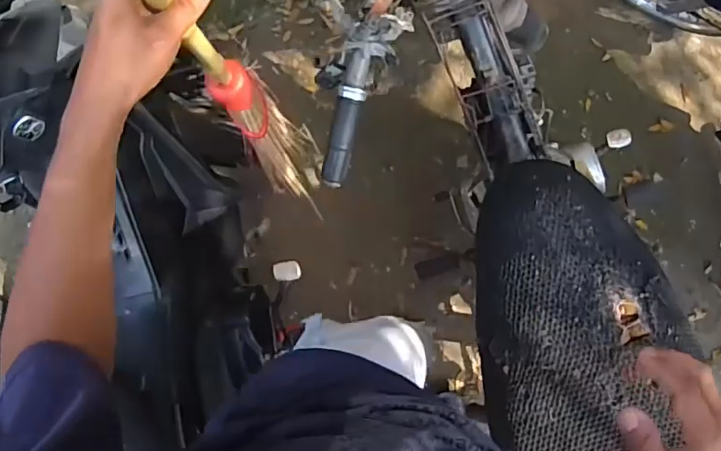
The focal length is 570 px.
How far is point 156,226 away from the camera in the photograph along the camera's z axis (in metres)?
0.92

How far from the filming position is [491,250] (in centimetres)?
77.5

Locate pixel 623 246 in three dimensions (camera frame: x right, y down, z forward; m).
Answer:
(0.351, 0.036, 0.700)

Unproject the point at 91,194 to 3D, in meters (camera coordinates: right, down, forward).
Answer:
(-0.174, -0.016, 0.338)

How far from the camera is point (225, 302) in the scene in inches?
40.24

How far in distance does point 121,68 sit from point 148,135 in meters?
0.56

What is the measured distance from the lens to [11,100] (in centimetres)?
57.1

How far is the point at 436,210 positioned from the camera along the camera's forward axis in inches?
55.78

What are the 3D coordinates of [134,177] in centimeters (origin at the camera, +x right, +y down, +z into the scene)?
(-36.1, -7.0, 85.5)

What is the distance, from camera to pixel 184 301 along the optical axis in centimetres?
95.7

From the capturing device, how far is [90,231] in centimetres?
34.3

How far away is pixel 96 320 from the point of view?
0.35 meters

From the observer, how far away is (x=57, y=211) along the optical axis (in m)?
0.32
